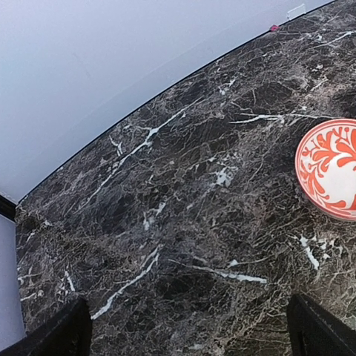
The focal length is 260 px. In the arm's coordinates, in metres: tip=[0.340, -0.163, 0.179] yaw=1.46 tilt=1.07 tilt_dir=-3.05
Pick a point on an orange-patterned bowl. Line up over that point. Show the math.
Orange-patterned bowl: at (351, 169)
Going straight down, the gripper lands at: (248, 323)
Offset right in the picture ≈ 0.140 m
Offset up in the picture ≈ 0.139 m
Picture right, in the arm's axes = (cos(yaw), sin(yaw)) = (cos(1.46), sin(1.46)) = (0.111, 0.994)
Picture up, in the arm's axes = (-sin(yaw), cos(yaw)) = (-0.994, 0.111)
Move = offset right × picture right + offset up × picture up = 0.140 × (0.111, 0.994) + 0.139 × (-0.994, 0.111) = (-0.123, 0.155) m
Target = tip + move = (0.340, -0.163) + (-0.123, 0.155) = (0.217, -0.008) m
Distance to move = √((-0.123)² + 0.155²) = 0.198 m
Lined up before moving (within 0.02 m)? 0.198 ≥ 0.02, so no
